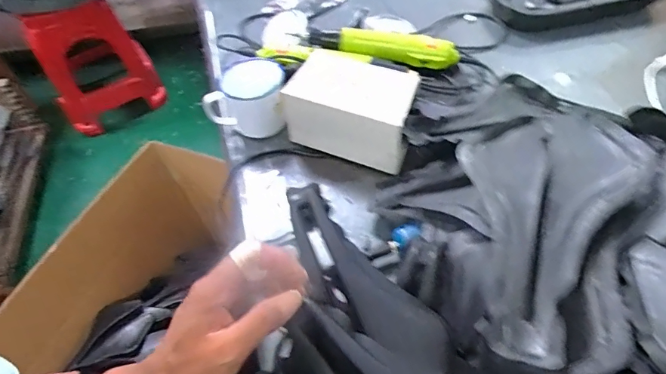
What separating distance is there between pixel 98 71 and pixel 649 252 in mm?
2235

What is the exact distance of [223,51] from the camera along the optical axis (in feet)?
2.428

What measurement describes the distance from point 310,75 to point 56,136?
1652 mm

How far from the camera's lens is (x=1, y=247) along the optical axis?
54.33 inches

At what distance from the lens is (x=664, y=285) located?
12.50 inches

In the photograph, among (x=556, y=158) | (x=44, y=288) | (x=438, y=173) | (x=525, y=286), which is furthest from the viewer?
(x=44, y=288)

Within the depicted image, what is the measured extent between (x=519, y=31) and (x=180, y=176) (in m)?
0.805

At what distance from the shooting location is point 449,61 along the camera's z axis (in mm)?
679

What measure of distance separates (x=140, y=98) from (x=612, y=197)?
1.933 m

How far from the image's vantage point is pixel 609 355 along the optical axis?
1.022 ft

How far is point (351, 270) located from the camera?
389mm

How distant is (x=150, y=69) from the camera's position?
6.789 ft

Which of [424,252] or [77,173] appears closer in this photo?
[424,252]

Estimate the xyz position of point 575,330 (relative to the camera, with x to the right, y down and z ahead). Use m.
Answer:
(0.179, 0.106, 0.324)

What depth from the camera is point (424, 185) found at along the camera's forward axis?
503 millimetres

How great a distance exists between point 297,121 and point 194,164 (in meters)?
0.536

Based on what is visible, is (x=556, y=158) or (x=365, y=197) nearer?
(x=556, y=158)

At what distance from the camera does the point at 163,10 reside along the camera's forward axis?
208.9 centimetres

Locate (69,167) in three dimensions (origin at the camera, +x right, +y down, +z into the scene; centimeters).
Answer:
(-108.1, -8.2, 180.2)

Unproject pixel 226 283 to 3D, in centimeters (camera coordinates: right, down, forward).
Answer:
(-7.1, 6.4, 29.0)

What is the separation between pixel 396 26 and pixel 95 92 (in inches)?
60.78

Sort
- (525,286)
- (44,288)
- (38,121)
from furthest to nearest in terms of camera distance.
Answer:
1. (38,121)
2. (44,288)
3. (525,286)
